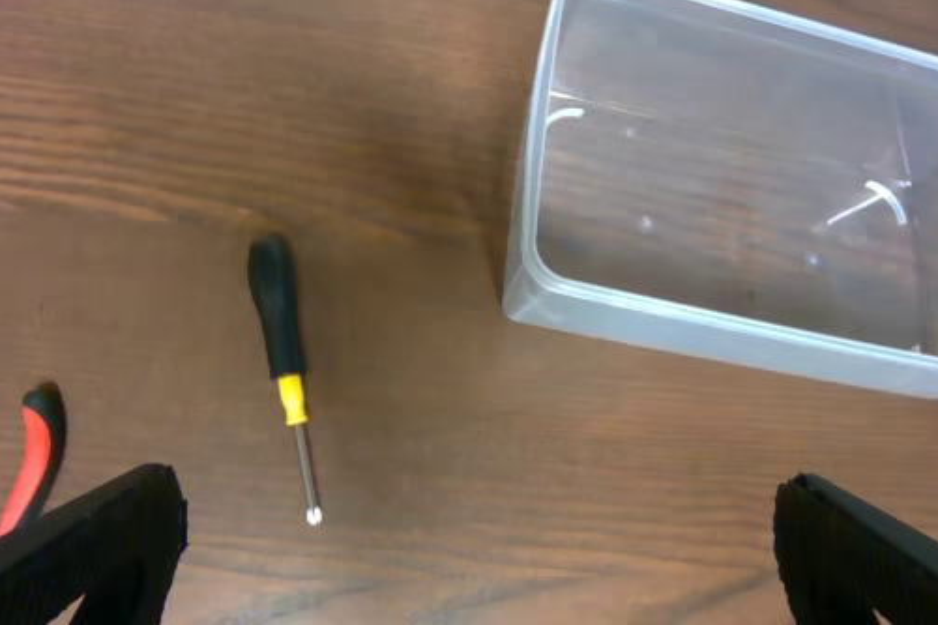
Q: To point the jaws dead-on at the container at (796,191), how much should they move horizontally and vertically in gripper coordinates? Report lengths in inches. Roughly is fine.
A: Right: 9 inches; down: 2 inches.
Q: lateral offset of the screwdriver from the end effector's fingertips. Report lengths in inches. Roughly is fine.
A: Left: 4 inches.
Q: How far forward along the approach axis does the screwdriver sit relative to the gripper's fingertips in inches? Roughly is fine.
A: Around 9 inches.
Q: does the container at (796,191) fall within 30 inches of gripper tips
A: Yes.
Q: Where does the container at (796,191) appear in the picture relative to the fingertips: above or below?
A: Above.
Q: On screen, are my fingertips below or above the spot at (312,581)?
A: Above.
